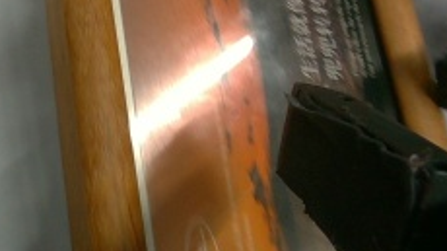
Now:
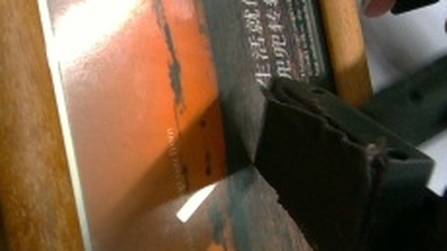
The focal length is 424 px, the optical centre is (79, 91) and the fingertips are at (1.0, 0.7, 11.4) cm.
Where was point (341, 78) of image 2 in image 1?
[398, 78]
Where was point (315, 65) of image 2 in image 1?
[370, 66]
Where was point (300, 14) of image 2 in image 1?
[353, 23]
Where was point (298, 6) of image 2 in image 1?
[350, 16]
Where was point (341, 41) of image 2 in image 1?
[397, 47]
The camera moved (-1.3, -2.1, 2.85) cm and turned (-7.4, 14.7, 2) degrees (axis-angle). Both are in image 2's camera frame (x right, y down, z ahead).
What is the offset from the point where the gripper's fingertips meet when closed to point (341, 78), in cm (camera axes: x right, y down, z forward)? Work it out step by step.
In image 1: (398, 78)
Lens distortion: small
Corrected for the turn = (398, 78) rotated by (7.4, -14.7, -2) degrees = (254, 20)
Parallax in x = 254 - 341 = -87 px
Pixels from centre = 254 - 79 = 175 px
Depth = (focal length * move right - pixels from centre * move ahead) / parallax = (424 * (-1.3) - 175 * 2.85) / (-87) = (-551.2 - 498.75) / (-87) = -1049.95 / (-87) = 12.1 cm
Right of the camera = (x - centre x) * depth / focal length = (341 - 79) * 12.1 / 424 = 7.5 cm
Down from the camera = (y - centre y) * depth / focal length = (78 - 91) * 12.1 / 424 = -0.4 cm
From the fingertips = (right, down, depth) - fingertips = (7.5, -0.4, 12.1) - (1.0, 0.7, 11.4) = (6.5, -1.1, 0.7) cm
Would closing now pinch that exact spot? no
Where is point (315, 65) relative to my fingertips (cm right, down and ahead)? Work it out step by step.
In image 1: (370, 66)
Lens distortion: small
Corrected for the turn = (370, 66) rotated by (7.4, -14.7, -2) degrees = (233, 9)
Parallax in x = 233 - 315 = -82 px
Pixels from centre = 233 - 79 = 154 px
Depth = (focal length * move right - pixels from centre * move ahead) / parallax = (424 * (-1.3) - 154 * 2.85) / (-82) = (-551.2 - 438.9) / (-82) = -990.1 / (-82) = 12.1 cm
Right of the camera = (x - centre x) * depth / focal length = (315 - 79) * 12.1 / 424 = 6.7 cm
Down from the camera = (y - centre y) * depth / focal length = (65 - 91) * 12.1 / 424 = -0.7 cm
From the fingertips = (right, down, depth) - fingertips = (6.7, -0.7, 12.1) - (1.0, 0.7, 11.4) = (5.7, -1.4, 0.7) cm
Would closing now pinch that exact spot? no
